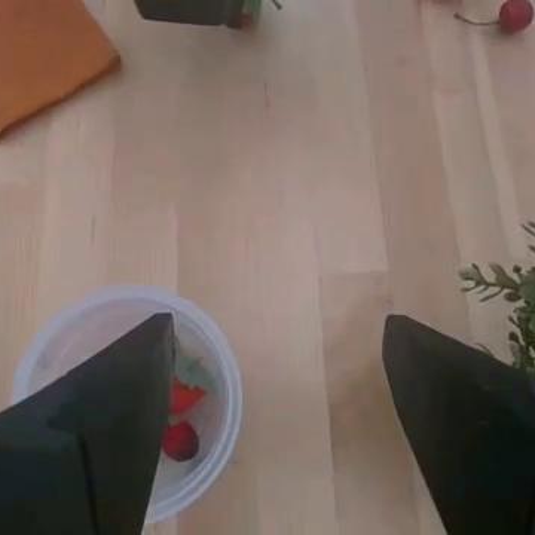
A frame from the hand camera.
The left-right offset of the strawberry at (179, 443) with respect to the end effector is 4 centimetres left.
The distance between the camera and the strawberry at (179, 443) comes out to 28 centimetres.
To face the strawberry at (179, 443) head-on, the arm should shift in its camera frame down.
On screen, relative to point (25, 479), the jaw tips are higher.
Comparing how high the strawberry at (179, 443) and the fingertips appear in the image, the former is lower.
